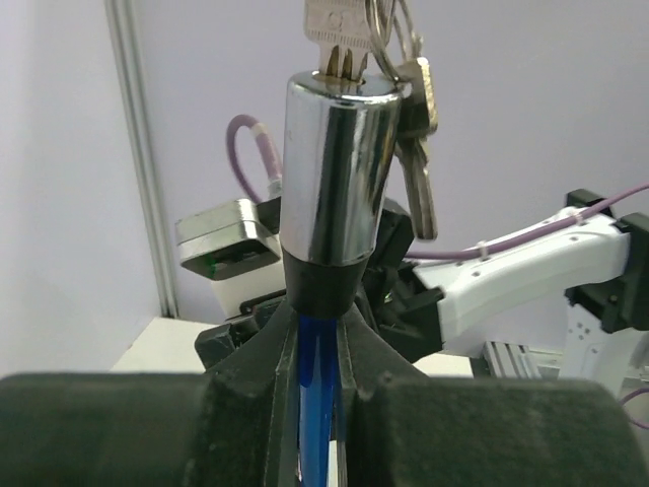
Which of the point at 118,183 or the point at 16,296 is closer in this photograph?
the point at 16,296

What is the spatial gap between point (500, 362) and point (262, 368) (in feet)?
2.796

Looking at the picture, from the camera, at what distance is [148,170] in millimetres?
783

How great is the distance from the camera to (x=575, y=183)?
682 mm

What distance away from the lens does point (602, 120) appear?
0.629m

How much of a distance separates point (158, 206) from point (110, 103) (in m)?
0.220

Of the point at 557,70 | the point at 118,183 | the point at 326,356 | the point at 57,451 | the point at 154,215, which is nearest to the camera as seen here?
the point at 57,451

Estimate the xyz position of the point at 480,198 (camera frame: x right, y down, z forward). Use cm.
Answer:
(28.0, -9.2, 72.0)

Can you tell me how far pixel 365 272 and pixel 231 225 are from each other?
13.6 centimetres

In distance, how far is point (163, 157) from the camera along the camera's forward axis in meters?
0.785

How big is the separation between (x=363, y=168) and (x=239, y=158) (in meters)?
0.725

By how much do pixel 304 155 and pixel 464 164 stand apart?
0.673 metres

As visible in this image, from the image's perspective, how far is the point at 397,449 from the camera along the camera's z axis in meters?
0.034

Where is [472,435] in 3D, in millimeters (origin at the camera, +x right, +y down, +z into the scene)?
(12, 15, 31)

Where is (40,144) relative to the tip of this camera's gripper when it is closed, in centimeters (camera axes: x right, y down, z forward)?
(-40.0, -16.5, 39.9)

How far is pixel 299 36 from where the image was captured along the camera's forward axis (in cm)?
64.5

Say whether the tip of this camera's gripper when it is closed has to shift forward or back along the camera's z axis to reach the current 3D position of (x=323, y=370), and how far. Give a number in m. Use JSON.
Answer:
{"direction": "back", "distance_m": 0.037}

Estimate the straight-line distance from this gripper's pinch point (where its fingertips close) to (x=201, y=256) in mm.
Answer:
64

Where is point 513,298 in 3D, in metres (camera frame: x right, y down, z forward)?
(0.161, 0.043, 0.338)

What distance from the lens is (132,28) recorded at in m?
0.662

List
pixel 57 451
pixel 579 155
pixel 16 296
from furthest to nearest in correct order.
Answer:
1. pixel 579 155
2. pixel 16 296
3. pixel 57 451

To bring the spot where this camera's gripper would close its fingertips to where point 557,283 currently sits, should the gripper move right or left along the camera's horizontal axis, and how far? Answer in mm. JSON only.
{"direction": "right", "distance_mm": 206}

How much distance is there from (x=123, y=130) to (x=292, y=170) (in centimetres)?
76.2

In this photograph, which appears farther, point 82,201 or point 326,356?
point 82,201

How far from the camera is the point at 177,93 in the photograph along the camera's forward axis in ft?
2.362

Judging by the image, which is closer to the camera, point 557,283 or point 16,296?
point 557,283

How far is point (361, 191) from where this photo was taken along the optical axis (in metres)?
0.087
